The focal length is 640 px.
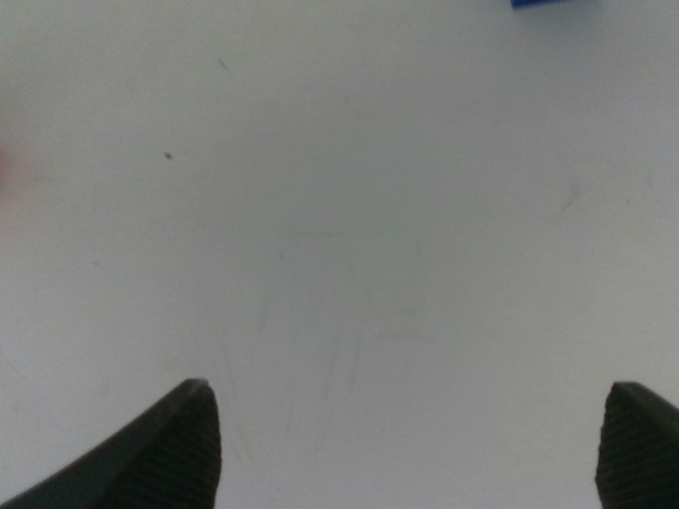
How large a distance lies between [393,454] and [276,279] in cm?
10.5

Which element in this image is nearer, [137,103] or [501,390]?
[501,390]

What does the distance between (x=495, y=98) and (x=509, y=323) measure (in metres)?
0.120

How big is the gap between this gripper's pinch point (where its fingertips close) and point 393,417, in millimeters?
191

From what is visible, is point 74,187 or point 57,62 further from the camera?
point 57,62

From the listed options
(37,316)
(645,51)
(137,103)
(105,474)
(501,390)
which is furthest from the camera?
(137,103)

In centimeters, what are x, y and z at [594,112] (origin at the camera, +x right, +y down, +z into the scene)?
(13.1, -7.3, 32.4)

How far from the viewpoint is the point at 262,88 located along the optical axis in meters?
0.363

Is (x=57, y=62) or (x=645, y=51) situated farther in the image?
(x=57, y=62)

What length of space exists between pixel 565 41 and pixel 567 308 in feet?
0.473

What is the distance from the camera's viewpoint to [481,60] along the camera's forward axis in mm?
343

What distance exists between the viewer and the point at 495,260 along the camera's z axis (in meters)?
0.314

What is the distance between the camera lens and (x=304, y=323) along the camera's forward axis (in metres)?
0.324

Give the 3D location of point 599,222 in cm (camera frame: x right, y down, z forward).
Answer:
(12.7, -1.6, 30.9)

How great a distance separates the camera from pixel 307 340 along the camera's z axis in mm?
321

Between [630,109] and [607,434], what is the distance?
0.254 meters

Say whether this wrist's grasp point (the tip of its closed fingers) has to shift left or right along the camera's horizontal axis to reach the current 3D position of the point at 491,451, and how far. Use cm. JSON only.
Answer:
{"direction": "right", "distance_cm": 5.8}

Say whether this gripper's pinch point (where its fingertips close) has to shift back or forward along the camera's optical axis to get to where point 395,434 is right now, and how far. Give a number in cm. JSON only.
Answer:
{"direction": "forward", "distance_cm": 18.3}

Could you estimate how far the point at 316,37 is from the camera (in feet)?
1.199

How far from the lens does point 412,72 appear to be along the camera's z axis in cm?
34.9

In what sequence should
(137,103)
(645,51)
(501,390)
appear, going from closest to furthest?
(501,390), (645,51), (137,103)

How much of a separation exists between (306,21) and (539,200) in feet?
0.551

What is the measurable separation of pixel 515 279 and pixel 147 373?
192mm

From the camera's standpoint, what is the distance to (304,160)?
34.7 centimetres

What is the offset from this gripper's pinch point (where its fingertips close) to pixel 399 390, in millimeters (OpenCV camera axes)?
(17, 33, 188)

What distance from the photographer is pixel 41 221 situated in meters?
0.365

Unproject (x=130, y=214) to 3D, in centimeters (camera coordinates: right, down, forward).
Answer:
(-11.4, -2.2, 35.7)
